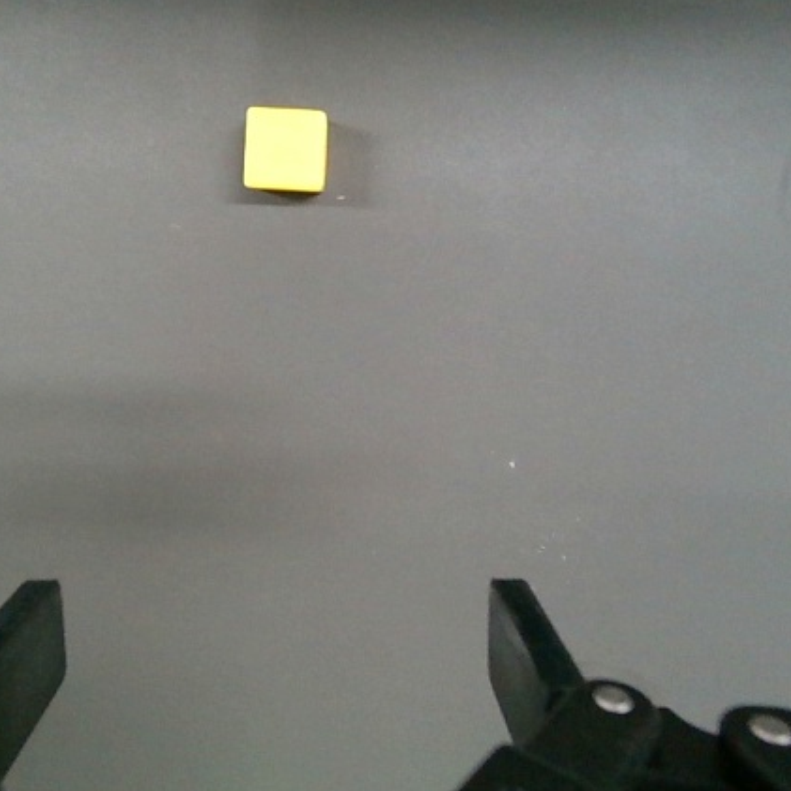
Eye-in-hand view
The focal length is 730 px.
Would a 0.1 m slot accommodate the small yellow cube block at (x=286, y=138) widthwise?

Yes

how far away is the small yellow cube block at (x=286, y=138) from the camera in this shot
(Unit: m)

The camera sees the small yellow cube block at (x=286, y=138) at a depth of 0.456 m.

